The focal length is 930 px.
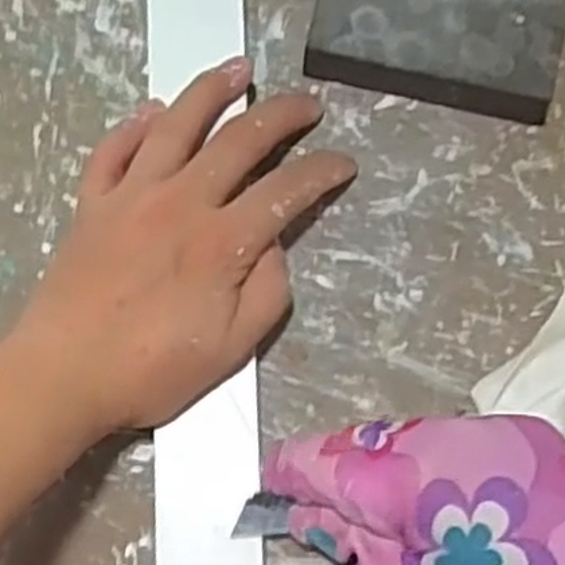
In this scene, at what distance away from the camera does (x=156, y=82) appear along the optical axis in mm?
385

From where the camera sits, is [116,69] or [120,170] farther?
[116,69]

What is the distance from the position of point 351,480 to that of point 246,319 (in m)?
0.07

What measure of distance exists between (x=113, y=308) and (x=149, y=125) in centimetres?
8.2

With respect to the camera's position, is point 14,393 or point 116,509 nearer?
point 14,393

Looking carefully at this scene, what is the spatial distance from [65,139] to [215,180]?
0.277ft

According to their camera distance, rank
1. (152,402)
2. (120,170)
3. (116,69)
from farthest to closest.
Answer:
(116,69), (120,170), (152,402)

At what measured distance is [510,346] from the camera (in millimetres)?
379

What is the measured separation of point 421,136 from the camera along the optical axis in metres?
0.40

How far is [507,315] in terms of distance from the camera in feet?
1.25

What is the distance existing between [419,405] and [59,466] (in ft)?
0.48

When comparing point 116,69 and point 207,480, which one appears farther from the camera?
point 116,69

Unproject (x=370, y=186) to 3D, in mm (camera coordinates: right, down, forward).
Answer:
(36, -40, 393)

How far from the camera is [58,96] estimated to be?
1.311 feet

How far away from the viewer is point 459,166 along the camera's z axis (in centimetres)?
39.8

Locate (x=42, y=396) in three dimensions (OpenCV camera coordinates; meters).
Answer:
(-0.079, 0.037, 0.300)

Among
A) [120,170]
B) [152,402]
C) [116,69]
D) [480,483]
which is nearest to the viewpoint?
[480,483]

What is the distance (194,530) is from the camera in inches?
13.52

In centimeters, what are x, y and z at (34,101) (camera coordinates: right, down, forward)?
(-10.6, -7.7, 39.8)

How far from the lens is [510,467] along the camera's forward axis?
29.7 centimetres

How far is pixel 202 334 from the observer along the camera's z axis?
1.083 ft

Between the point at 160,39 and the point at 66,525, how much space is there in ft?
0.66

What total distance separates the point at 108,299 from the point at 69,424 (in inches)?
1.89
